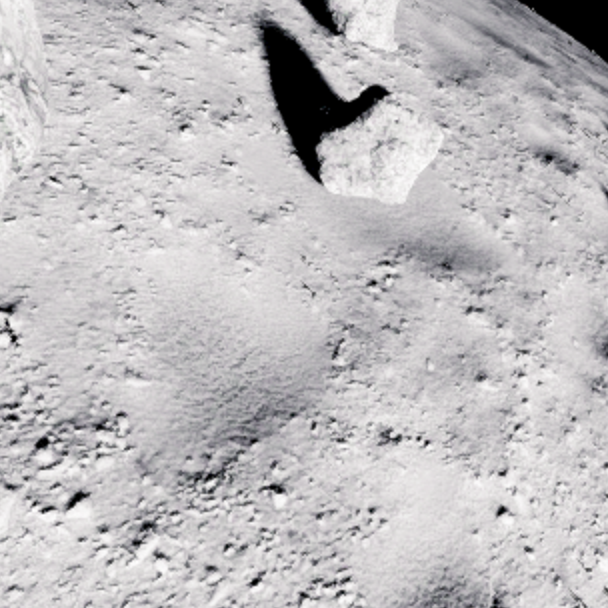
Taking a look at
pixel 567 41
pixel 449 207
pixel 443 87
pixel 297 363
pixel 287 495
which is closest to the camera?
pixel 287 495

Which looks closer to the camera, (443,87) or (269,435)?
(269,435)

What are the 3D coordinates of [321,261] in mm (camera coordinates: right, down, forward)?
(98, -226, 3310)

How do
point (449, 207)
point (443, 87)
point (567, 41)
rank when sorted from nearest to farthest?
point (449, 207)
point (443, 87)
point (567, 41)

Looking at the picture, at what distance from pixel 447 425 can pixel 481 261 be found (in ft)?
4.30

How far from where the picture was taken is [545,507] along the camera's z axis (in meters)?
3.19

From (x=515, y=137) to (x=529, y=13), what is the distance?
270 inches

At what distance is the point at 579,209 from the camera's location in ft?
17.2

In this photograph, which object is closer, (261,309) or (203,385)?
(203,385)

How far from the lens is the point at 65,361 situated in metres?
2.38

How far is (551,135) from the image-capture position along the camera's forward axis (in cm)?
589

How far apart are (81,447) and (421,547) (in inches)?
57.2

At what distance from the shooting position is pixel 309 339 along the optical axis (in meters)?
2.99

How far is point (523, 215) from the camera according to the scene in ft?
15.3

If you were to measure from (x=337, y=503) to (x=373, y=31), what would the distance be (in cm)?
334

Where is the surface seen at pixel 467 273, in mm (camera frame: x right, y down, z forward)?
(1011, -194, 3878)

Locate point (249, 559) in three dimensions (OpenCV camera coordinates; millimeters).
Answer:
(-191, 917, 2332)

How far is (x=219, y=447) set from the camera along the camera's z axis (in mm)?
2493

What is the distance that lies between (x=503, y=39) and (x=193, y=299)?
5.76 m

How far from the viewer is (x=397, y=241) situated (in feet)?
12.2

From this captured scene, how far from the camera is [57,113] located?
2984 millimetres

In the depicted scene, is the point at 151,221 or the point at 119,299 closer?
the point at 119,299

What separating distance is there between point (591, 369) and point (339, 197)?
1.96m
